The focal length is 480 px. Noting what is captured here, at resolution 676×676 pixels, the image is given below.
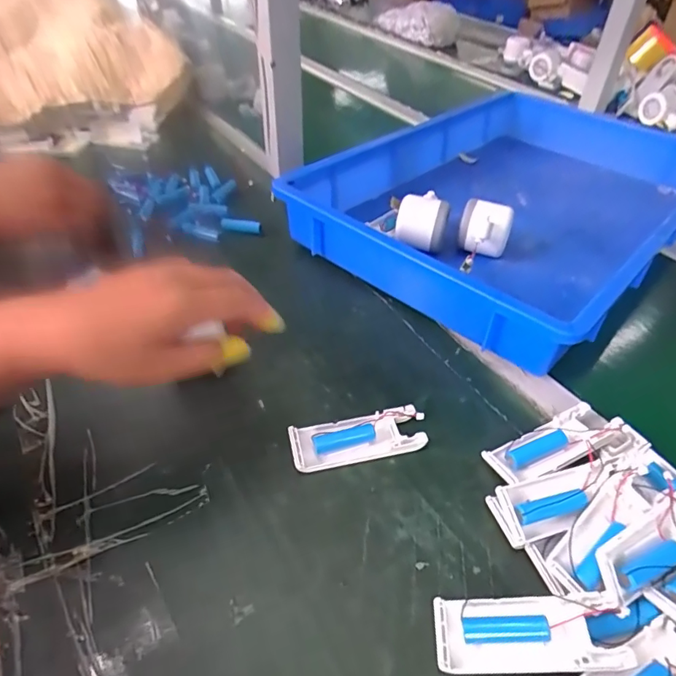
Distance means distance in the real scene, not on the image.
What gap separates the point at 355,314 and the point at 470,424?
17.0cm

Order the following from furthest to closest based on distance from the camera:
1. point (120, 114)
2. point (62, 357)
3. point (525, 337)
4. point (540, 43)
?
point (540, 43) → point (120, 114) → point (525, 337) → point (62, 357)

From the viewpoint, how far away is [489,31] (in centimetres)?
130.5

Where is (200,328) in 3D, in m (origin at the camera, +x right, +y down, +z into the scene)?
(-0.086, -0.006, 0.312)

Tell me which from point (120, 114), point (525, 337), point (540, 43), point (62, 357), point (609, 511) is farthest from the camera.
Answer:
point (540, 43)

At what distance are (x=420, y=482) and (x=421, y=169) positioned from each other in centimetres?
50.5

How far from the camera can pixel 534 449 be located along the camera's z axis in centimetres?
36.4

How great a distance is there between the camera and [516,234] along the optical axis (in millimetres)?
600

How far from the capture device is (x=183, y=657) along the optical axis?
27.8cm

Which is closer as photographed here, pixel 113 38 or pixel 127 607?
pixel 127 607

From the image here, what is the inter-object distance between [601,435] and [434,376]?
145 mm

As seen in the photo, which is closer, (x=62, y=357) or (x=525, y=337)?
(x=62, y=357)

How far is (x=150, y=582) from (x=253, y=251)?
1.256 ft

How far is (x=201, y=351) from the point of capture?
0.318 metres

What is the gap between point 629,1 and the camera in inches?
32.21

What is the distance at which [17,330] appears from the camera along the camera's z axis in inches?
10.86

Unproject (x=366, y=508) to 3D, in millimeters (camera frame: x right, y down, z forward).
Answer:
(21, 125, 348)

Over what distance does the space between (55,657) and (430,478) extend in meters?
0.259

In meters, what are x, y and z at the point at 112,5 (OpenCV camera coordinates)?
(-0.437, -0.647, 1.000)

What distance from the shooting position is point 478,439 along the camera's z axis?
38.6cm

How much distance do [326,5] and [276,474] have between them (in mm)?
1837

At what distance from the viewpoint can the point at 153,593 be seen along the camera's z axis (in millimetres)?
303

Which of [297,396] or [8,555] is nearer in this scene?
[8,555]
